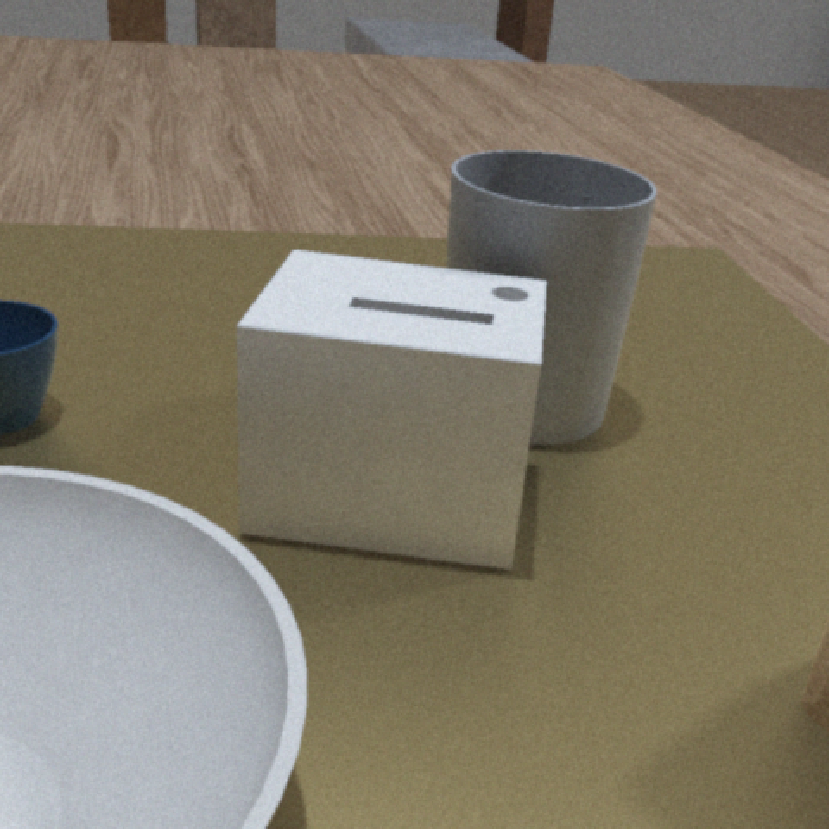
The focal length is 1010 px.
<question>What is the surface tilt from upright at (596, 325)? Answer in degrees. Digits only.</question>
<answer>3</answer>
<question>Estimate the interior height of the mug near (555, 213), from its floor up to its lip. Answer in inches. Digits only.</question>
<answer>3.8</answer>
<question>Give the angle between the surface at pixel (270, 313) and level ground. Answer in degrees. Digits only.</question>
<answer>0</answer>
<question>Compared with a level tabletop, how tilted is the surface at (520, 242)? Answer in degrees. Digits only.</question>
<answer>88</answer>
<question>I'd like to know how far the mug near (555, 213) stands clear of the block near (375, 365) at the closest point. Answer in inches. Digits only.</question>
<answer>0.4</answer>
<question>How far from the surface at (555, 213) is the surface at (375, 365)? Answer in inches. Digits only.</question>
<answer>3.8</answer>
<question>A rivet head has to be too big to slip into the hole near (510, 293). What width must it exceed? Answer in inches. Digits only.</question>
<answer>0.5</answer>
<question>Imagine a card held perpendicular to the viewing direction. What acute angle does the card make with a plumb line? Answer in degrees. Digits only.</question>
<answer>29</answer>
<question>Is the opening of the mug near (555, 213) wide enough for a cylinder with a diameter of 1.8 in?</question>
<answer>Yep.</answer>
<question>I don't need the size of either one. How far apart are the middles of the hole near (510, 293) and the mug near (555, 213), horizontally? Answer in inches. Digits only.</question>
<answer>2.6</answer>
